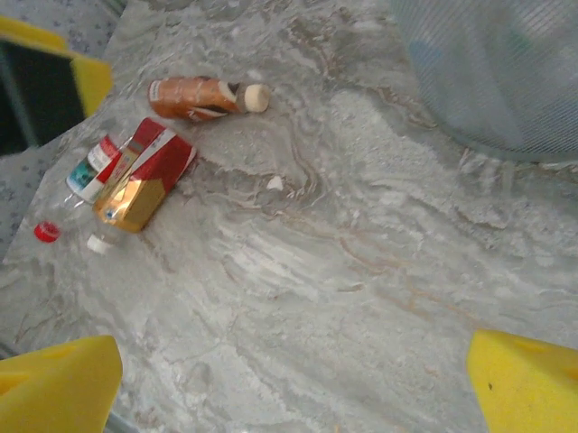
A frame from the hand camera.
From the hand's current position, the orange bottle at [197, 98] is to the left.
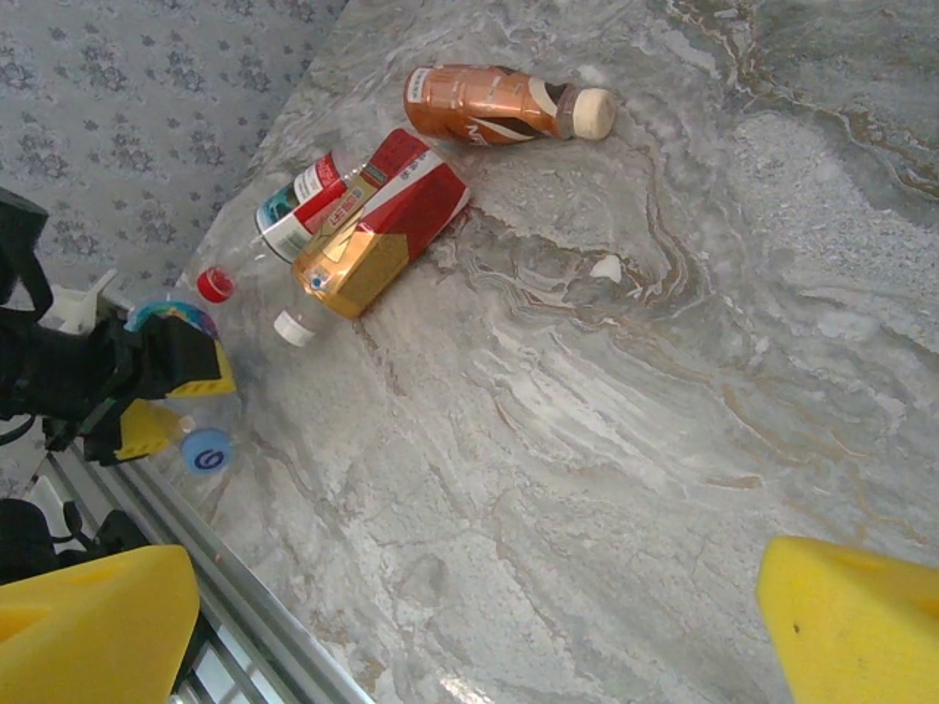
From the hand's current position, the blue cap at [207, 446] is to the left.
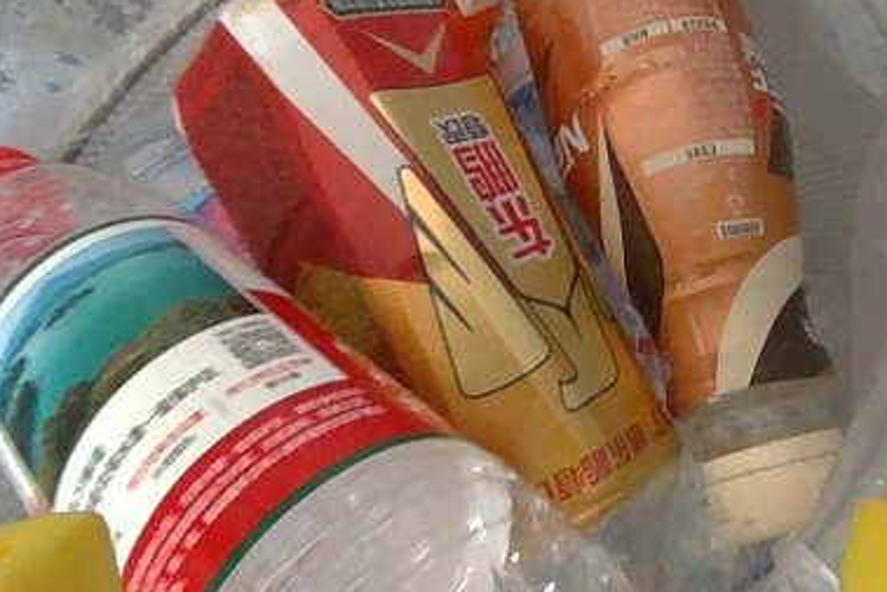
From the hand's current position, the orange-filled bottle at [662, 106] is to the right.
